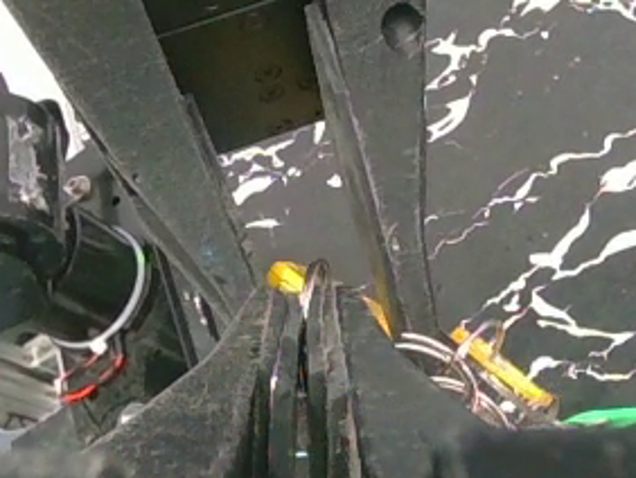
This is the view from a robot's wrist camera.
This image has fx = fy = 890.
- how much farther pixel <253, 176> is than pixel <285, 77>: 10.8 in
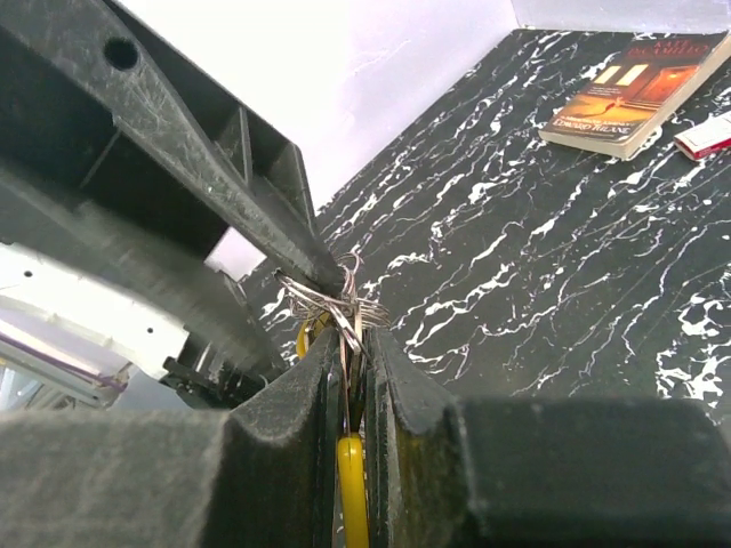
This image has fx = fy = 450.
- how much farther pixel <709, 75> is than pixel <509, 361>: 3.5 in
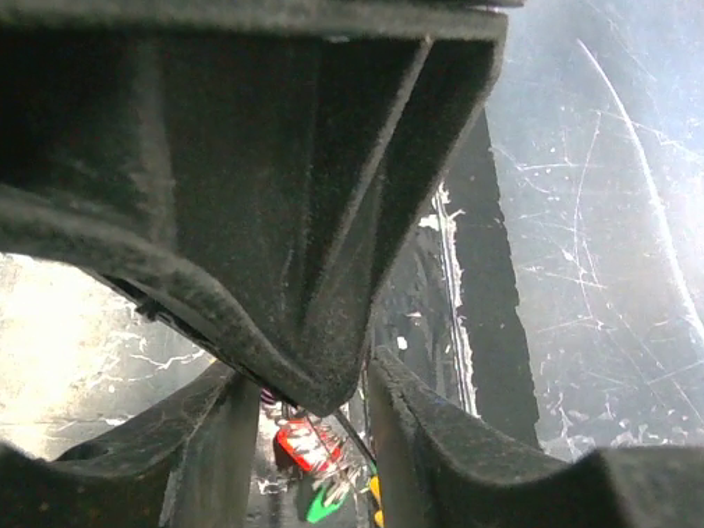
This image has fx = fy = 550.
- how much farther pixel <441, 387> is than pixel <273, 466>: 2.1 in
